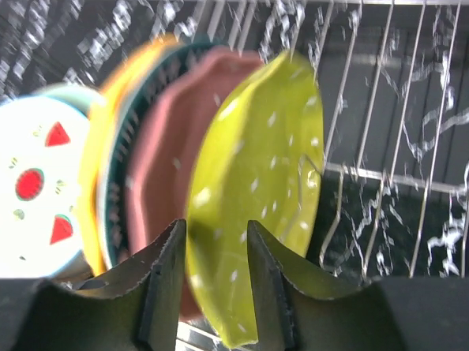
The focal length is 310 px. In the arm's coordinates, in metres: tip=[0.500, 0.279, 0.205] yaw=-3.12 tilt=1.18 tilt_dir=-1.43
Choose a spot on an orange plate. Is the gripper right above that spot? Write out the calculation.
Orange plate: at (114, 121)
Going straight down, the gripper lands at: (220, 229)
Error right in the picture ~ -0.045 m
Error up in the picture ~ 0.051 m
Picture right, in the arm's axes = (cos(yaw), sin(yaw)) = (cos(-3.12), sin(-3.12)) = (-1.000, -0.022)
Picture up, in the arm's axes = (-sin(yaw), cos(yaw)) = (0.022, -1.000)
Move = error right * picture right + error up * picture up = -0.045 * (-1.000, -0.022) + 0.051 * (0.022, -1.000) = (0.046, -0.050) m
New position = tip + move = (0.500, 0.279) + (0.046, -0.050) = (0.546, 0.229) m
Length of the move = sqrt(0.046**2 + (-0.050)**2) = 0.068 m
Lined up (within 0.02 m)? 0.068 >= 0.02, so no
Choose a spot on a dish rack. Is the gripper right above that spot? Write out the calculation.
Dish rack: at (406, 179)
Going straight down, the gripper lands at: (220, 229)
Error right in the picture ~ 0.140 m
Error up in the picture ~ 0.069 m
Picture right, in the arm's axes = (cos(yaw), sin(yaw)) = (cos(-3.12), sin(-3.12)) = (-1.000, -0.022)
Picture up, in the arm's axes = (-sin(yaw), cos(yaw)) = (0.022, -1.000)
Move = error right * picture right + error up * picture up = 0.140 * (-1.000, -0.022) + 0.069 * (0.022, -1.000) = (-0.138, -0.072) m
New position = tip + move = (0.500, 0.279) + (-0.138, -0.072) = (0.362, 0.207) m
Length of the move = sqrt((-0.138)**2 + (-0.072)**2) = 0.156 m
Lined up (within 0.02 m)? 0.156 >= 0.02, so no
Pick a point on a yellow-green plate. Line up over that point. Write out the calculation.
Yellow-green plate: at (264, 169)
Going straight down, the gripper lands at: (220, 229)
Error right in the picture ~ 0.019 m
Error up in the picture ~ 0.043 m
Picture right, in the arm's axes = (cos(yaw), sin(yaw)) = (cos(-3.12), sin(-3.12)) = (-1.000, -0.022)
Picture up, in the arm's axes = (-sin(yaw), cos(yaw)) = (0.022, -1.000)
Move = error right * picture right + error up * picture up = 0.019 * (-1.000, -0.022) + 0.043 * (0.022, -1.000) = (-0.018, -0.043) m
New position = tip + move = (0.500, 0.279) + (-0.018, -0.043) = (0.482, 0.236) m
Length of the move = sqrt((-0.018)**2 + (-0.043)**2) = 0.047 m
Lined up to begin with (within 0.02 m)? 0.047 >= 0.02, so no
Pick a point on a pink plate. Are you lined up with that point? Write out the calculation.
Pink plate: at (169, 152)
Going straight down, the gripper lands at: (220, 229)
Error right in the picture ~ -0.027 m
Error up in the picture ~ 0.043 m
Picture right, in the arm's axes = (cos(yaw), sin(yaw)) = (cos(-3.12), sin(-3.12)) = (-1.000, -0.022)
Picture up, in the arm's axes = (-sin(yaw), cos(yaw)) = (0.022, -1.000)
Move = error right * picture right + error up * picture up = -0.027 * (-1.000, -0.022) + 0.043 * (0.022, -1.000) = (0.028, -0.042) m
New position = tip + move = (0.500, 0.279) + (0.028, -0.042) = (0.528, 0.237) m
Length of the move = sqrt(0.028**2 + (-0.042)**2) = 0.050 m
Lined up (within 0.02 m)? 0.050 >= 0.02, so no
